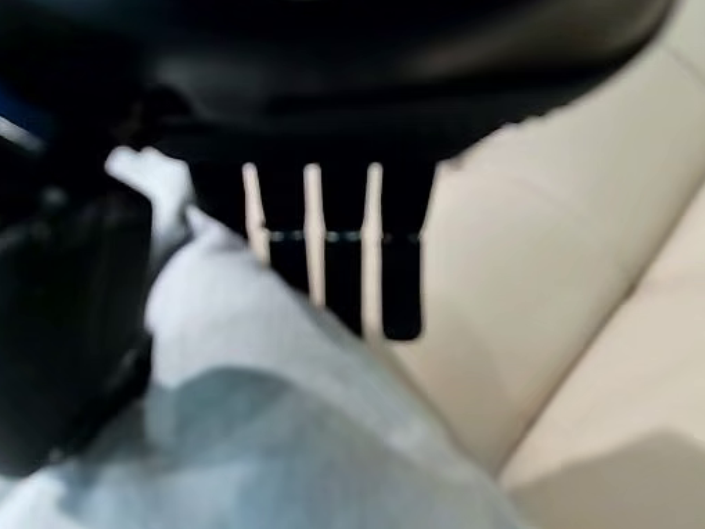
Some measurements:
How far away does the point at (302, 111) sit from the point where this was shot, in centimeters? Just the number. 6.0
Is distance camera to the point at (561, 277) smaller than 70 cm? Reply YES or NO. YES
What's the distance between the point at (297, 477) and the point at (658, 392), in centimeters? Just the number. 31.5
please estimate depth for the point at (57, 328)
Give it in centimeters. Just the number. 7.3
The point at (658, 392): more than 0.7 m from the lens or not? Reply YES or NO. NO
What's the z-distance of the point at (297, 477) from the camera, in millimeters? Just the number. 101
